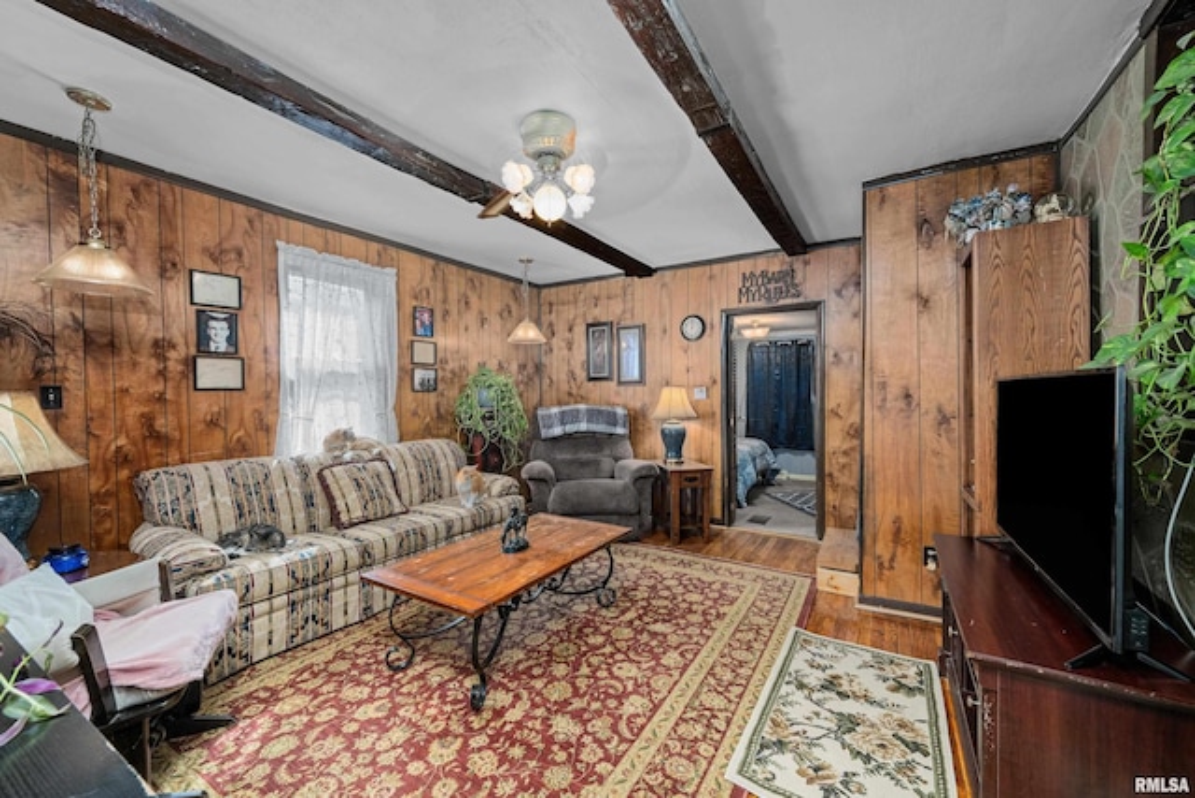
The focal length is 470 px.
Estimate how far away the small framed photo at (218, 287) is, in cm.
293.8
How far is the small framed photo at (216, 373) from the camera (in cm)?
296.4
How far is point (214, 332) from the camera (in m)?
2.947
